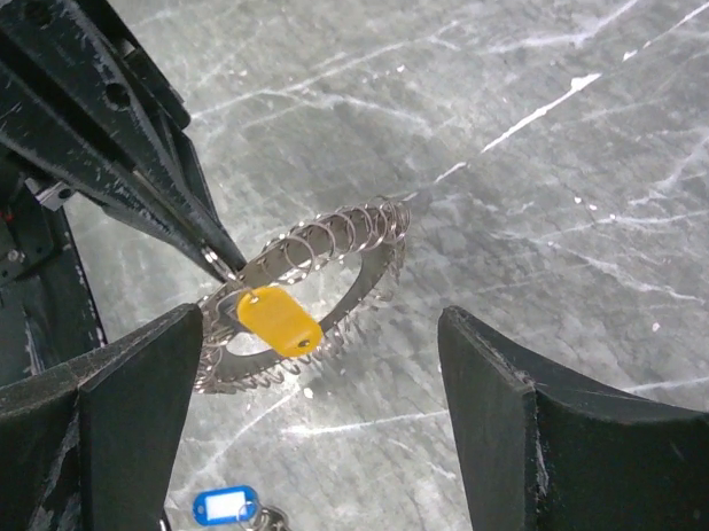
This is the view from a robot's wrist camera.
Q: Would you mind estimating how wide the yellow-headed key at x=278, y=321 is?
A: Roughly 2.1 centimetres
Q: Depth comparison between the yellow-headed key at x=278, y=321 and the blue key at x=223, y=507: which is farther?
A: The blue key
